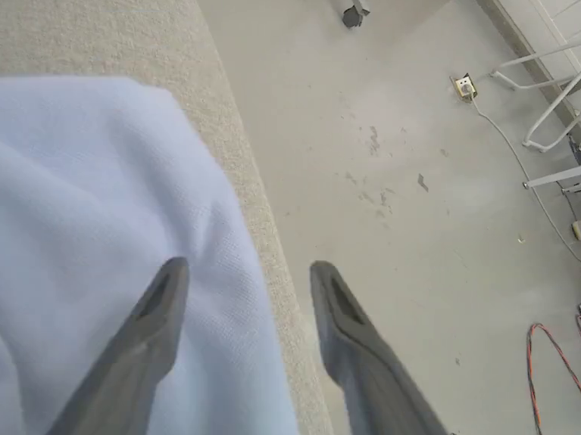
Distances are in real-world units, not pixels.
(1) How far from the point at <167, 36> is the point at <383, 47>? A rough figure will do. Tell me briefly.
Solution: 1489 millimeters
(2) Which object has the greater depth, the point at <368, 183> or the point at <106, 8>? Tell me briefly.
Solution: The point at <368, 183> is the more distant one.
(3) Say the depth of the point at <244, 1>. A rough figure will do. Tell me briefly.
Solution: Roughly 1007 millimeters from the viewpoint.
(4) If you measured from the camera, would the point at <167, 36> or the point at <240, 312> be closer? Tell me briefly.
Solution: The point at <240, 312> is the nearer one.
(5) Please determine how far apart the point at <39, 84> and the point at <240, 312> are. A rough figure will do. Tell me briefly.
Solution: Looks like 134 millimeters.
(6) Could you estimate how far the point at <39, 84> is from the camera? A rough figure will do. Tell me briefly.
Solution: I'd estimate 147 millimeters.
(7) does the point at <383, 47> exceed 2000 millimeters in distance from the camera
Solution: no
